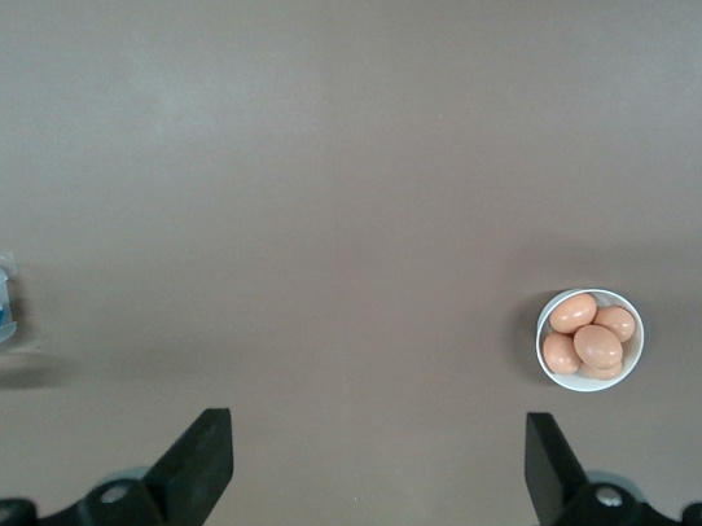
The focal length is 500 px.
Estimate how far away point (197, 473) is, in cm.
12.6
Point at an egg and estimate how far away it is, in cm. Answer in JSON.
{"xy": [575, 312], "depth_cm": 54.2}
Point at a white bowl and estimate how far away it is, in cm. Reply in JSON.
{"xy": [575, 381], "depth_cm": 55.3}
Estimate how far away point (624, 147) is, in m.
0.550
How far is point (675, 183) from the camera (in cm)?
55.7
